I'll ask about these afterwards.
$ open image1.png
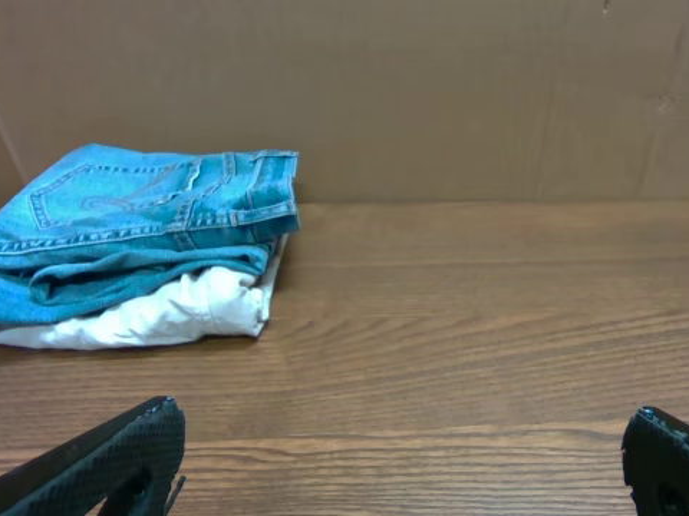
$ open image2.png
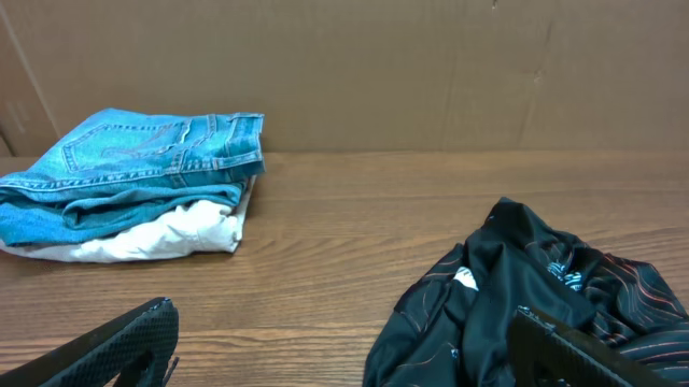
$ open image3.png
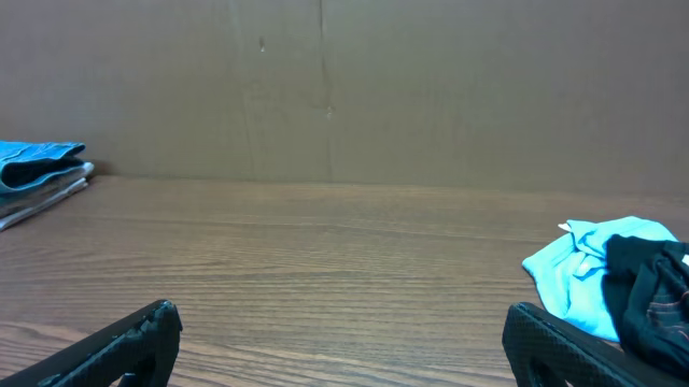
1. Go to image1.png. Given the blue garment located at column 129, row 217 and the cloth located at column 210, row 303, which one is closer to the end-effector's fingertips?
The cloth
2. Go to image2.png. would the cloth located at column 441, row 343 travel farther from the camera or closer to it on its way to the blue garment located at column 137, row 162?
Farther
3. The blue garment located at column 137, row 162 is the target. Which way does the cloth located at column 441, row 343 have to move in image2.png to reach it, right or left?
Left
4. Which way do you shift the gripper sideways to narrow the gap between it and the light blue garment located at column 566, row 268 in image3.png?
Right
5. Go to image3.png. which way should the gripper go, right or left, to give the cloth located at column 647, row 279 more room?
Left
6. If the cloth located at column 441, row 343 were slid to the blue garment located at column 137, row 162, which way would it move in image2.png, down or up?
Up
